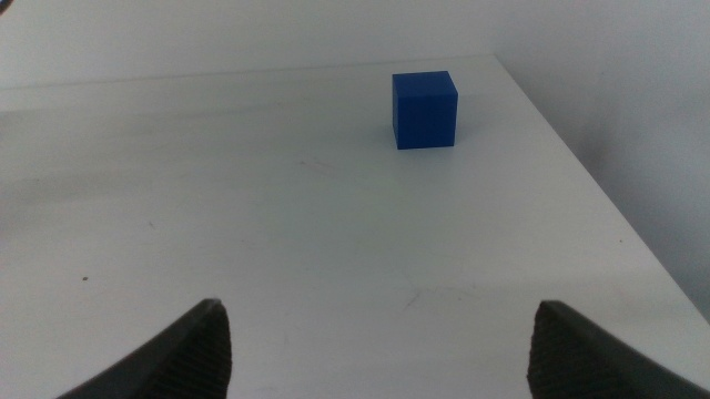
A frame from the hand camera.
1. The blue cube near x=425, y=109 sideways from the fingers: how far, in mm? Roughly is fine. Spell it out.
right: fifty-three millimetres
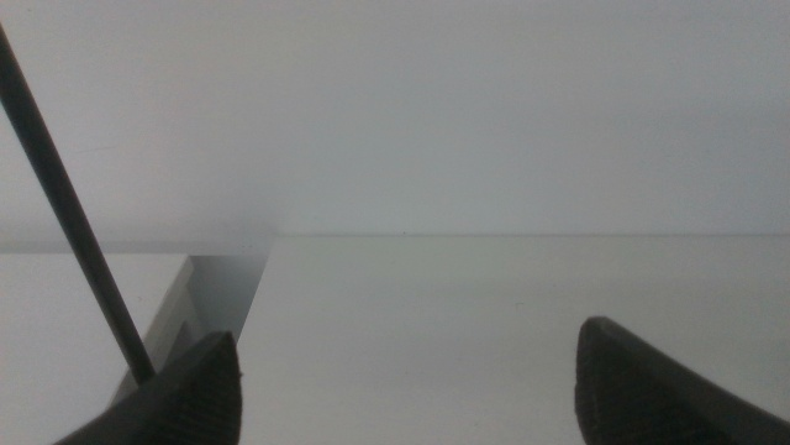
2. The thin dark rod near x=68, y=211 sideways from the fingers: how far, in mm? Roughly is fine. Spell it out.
left: one hundred ninety-four millimetres
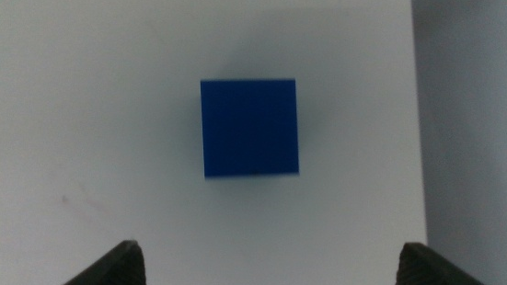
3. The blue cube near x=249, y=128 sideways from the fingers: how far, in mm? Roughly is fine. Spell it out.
left: six millimetres
